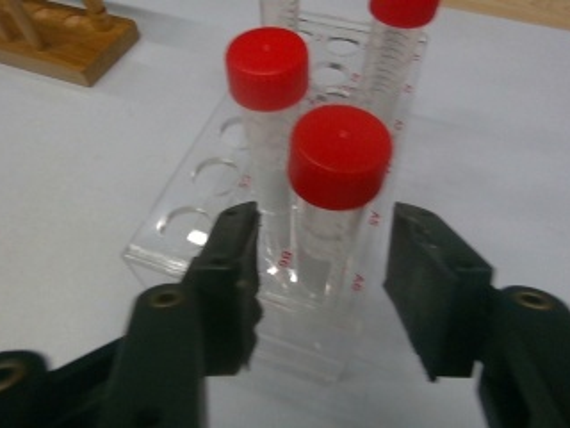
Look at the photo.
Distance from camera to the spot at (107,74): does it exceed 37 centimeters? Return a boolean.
false
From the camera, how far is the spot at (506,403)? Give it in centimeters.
approx. 6.4 centimeters
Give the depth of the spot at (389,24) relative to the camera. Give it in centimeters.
approx. 11.7 centimeters
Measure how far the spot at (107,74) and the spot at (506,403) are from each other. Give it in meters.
approx. 0.315 meters
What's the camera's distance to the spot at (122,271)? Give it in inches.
approx. 7.9 inches
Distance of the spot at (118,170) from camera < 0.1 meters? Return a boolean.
false
